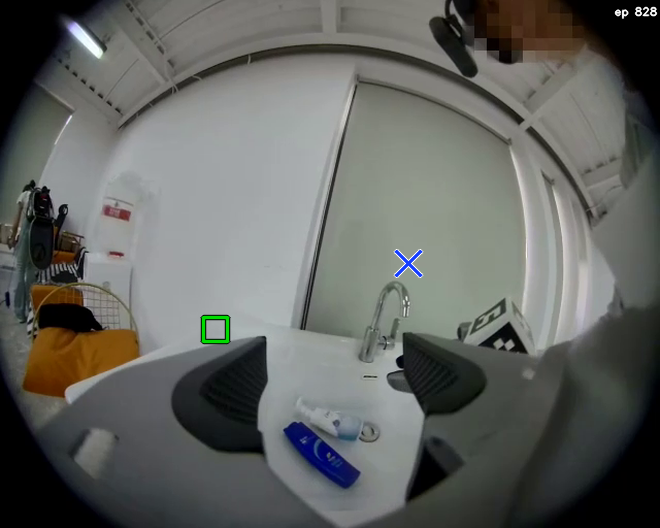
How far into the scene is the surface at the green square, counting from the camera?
15.7 in
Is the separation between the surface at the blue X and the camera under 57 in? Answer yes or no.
yes
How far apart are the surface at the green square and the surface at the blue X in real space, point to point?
31.1 in
